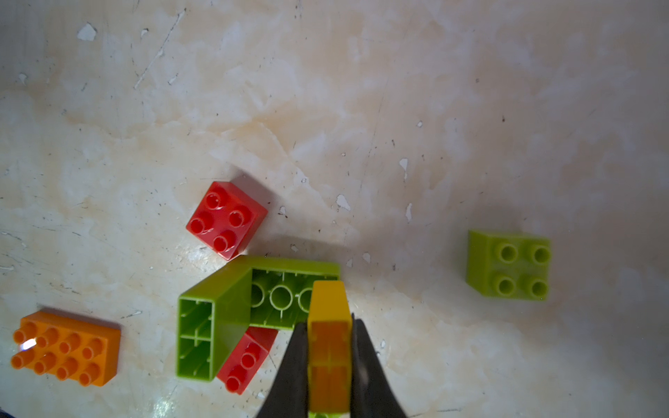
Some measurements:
Checking: how far is the yellow brick at (328, 307) from my camera right now, in cm? 9.1 centimetres
How much greater is the camera distance to the spot at pixel (78, 388) than to the spot at pixel (542, 355), in cm? 2.2 centimetres
What's the distance from my viewpoint to the spot at pixel (239, 380), in cm? 13.2 centimetres
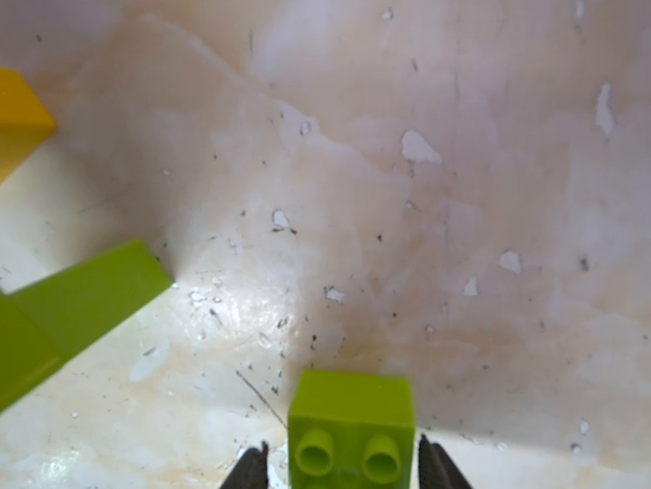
Checking: how far is the spot at pixel (204, 414) from my camera right now, in cm? 11.5 centimetres
What's the distance from my viewpoint to the lime brick at (351, 424), in cm? 8.4 centimetres
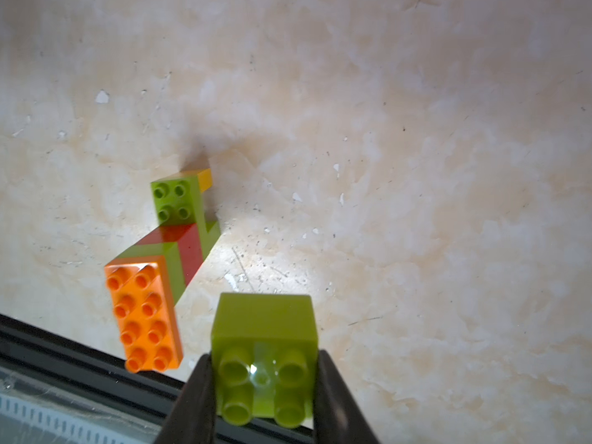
Checking: how far is the loose lime four-stud brick at (264, 349) from my camera right now, in cm? 8.4 centimetres
What's the distance from my viewpoint to the spot at pixel (234, 196), in cm? 26.0 centimetres
